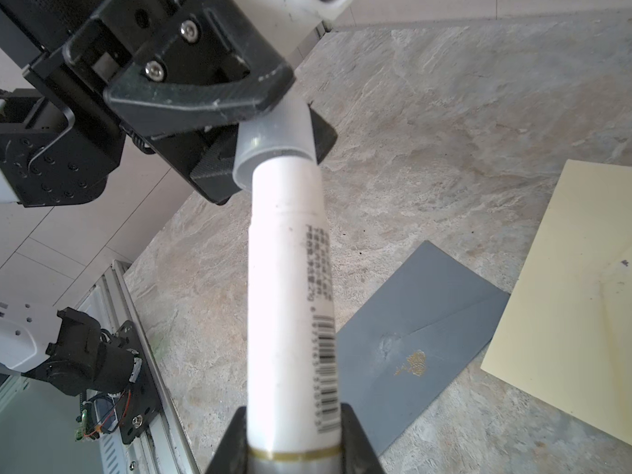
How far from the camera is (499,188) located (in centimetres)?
36.6

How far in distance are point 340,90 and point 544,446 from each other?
1.840ft

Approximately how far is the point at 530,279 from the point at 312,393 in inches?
11.89

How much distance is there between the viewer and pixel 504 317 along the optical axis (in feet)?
0.97

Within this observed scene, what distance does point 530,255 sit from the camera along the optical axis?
1.030ft

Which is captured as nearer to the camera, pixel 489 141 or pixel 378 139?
pixel 489 141

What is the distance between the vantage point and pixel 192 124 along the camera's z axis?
0.375 feet

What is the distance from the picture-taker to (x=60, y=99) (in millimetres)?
169

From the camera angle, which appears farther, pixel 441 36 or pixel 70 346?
pixel 441 36

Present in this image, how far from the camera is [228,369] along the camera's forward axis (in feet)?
1.31

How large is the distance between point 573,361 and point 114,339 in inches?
24.31

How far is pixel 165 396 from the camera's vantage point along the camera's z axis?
0.42m

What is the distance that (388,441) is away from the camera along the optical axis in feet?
0.93

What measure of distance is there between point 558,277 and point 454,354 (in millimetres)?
110

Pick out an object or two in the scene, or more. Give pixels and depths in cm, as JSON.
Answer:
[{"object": "white glue stick", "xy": [286, 294], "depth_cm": 8.1}, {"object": "grey envelope", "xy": [413, 332], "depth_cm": 32.2}, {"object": "cream envelope", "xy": [612, 303], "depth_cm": 27.1}]

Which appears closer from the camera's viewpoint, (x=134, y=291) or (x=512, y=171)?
(x=512, y=171)

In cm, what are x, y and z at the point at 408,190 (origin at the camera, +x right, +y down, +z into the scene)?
(11.8, -5.5, 41.9)

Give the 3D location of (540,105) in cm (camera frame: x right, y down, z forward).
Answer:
(26.1, -14.4, 39.8)
